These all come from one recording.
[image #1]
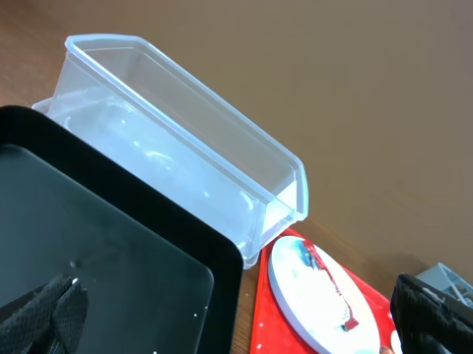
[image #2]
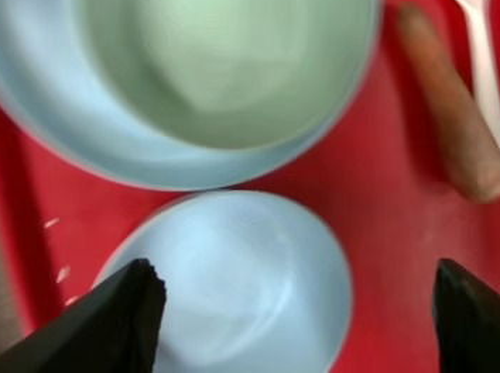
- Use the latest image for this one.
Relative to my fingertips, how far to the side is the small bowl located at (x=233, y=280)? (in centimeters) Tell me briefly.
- It comes to 3.6 centimeters left.
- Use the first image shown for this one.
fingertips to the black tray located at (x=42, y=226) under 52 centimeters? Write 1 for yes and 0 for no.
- 1
